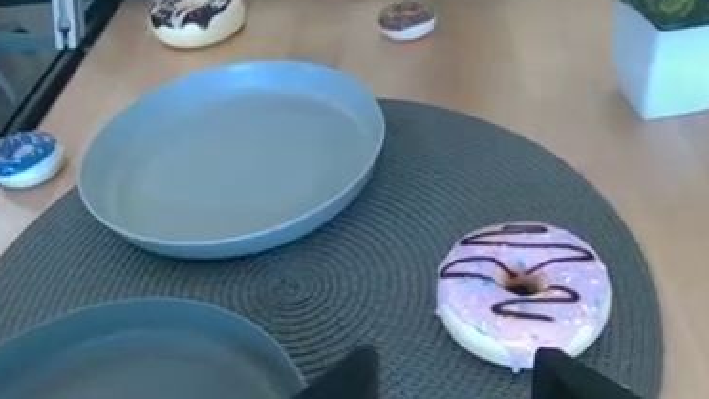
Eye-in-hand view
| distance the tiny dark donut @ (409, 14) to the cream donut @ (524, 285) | 33.8cm |
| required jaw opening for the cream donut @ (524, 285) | 7.9cm |
